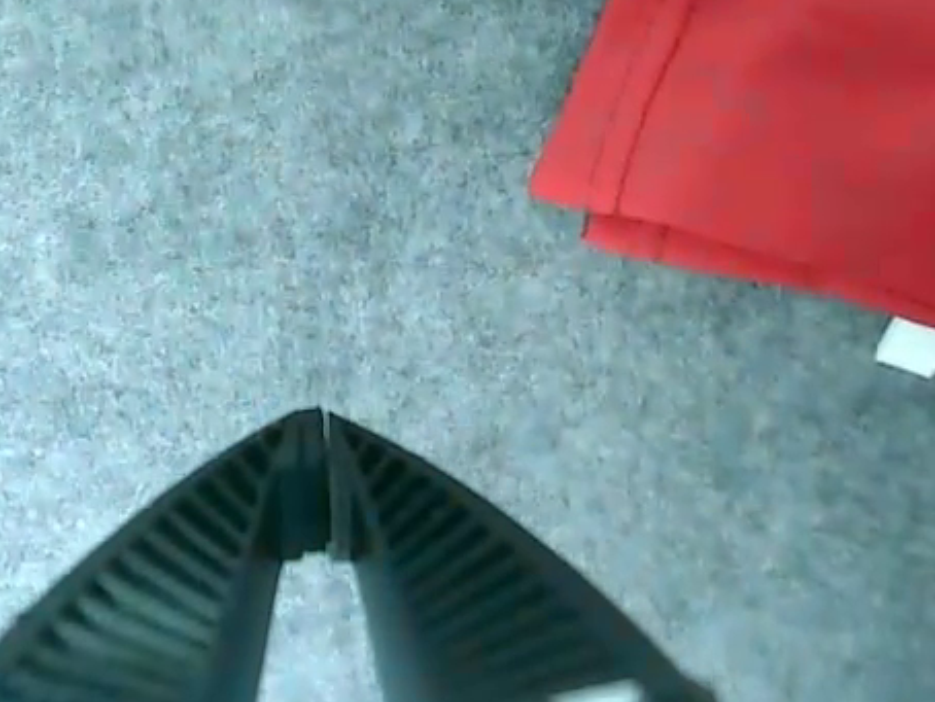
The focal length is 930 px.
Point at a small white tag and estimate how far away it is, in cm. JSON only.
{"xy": [917, 346], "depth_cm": 22.2}
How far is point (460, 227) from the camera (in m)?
0.226
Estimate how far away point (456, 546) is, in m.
0.104
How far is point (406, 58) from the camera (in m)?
0.221
